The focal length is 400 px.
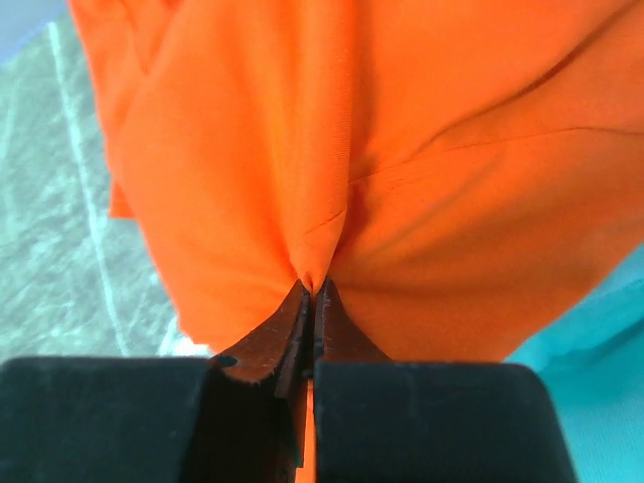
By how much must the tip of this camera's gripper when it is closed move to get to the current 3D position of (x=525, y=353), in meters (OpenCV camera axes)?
(0.086, 0.029, 0.012)

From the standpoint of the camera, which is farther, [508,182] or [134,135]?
[134,135]

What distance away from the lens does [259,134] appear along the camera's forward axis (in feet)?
0.481

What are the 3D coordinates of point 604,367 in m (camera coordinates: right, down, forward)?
(0.107, 0.050, 0.152)

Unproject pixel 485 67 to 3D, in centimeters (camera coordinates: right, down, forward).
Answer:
(5.0, -5.5, 12.7)

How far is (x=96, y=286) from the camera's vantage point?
291 mm

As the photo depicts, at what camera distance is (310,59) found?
5.11 inches

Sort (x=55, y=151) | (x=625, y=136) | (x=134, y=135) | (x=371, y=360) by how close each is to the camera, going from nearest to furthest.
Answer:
(x=371, y=360), (x=625, y=136), (x=134, y=135), (x=55, y=151)

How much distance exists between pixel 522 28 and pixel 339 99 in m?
0.061

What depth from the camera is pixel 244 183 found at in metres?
0.148

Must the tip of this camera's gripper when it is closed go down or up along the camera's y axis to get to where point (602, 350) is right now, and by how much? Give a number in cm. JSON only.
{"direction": "down", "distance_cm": 2.6}

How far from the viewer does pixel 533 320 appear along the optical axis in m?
0.141

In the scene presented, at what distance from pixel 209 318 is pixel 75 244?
190mm

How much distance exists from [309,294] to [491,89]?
8.9 cm

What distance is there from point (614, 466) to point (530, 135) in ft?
0.387

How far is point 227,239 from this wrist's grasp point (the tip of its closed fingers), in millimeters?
38

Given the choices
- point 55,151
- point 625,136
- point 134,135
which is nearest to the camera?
point 625,136

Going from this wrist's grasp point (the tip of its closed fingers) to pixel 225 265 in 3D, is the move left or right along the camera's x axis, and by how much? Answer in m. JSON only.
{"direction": "left", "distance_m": 0.035}

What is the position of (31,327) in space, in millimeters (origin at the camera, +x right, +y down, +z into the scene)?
(-234, 69, 307)

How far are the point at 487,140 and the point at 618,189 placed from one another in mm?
45

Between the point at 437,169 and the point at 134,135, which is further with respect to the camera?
the point at 134,135

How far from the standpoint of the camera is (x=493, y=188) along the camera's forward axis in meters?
0.132

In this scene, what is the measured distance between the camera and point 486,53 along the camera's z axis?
0.126 meters

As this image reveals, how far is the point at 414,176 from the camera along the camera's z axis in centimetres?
13.8

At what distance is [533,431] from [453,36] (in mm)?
127

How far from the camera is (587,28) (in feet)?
0.395
